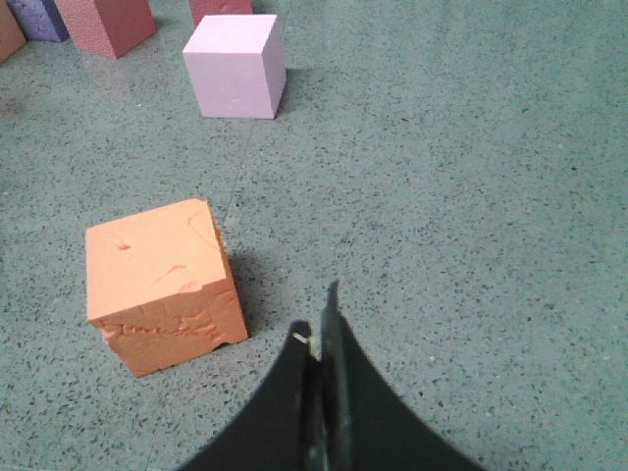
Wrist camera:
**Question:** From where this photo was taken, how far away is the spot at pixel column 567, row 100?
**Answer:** Approximately 39.0 cm.

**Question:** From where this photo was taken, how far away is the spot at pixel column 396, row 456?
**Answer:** Approximately 6.3 cm.

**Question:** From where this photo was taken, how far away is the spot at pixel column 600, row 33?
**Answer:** Approximately 45.2 cm.

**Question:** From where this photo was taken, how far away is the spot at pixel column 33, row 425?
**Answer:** Approximately 24.7 cm.

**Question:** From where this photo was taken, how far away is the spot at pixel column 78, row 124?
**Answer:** Approximately 42.1 cm.

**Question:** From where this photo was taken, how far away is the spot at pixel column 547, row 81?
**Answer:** Approximately 40.8 cm.

